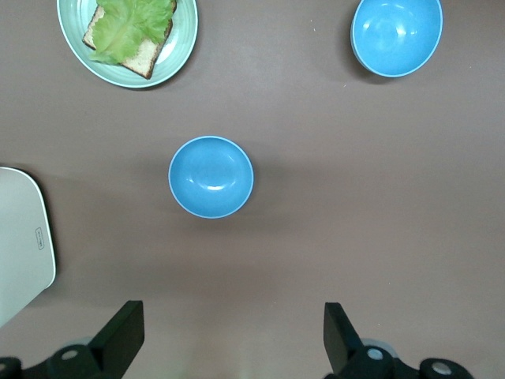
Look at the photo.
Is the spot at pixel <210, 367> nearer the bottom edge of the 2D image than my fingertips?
yes
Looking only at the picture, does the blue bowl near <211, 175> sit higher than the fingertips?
yes
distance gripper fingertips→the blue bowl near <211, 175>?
about 383 millimeters
